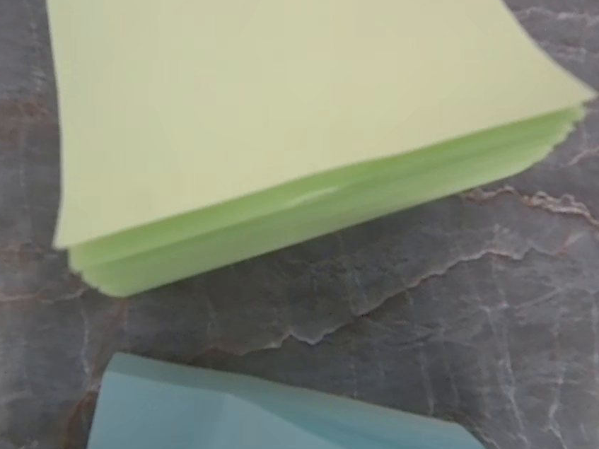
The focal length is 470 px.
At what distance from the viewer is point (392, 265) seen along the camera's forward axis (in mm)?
102

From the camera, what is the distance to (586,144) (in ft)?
0.354

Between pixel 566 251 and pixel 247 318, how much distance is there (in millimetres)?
71

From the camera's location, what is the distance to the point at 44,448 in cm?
9.3

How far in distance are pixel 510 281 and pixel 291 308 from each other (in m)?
0.048

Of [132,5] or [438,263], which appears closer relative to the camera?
[132,5]

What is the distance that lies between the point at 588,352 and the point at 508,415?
2.2 cm

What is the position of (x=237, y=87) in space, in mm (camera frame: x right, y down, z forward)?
(-10, -20, 73)

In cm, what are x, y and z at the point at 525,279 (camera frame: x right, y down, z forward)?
(4.9, 1.1, 10.6)

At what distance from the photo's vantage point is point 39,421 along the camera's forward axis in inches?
3.64

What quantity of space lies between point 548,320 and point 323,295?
0.050 meters

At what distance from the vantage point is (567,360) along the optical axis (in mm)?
107

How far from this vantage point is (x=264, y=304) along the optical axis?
3.87 inches

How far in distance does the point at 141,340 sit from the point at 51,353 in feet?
0.060

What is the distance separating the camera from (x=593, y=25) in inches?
4.25

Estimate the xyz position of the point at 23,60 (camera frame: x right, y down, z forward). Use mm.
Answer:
(-56, -31, 92)

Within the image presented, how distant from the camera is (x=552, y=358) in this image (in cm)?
10.7

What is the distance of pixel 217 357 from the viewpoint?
0.097 meters
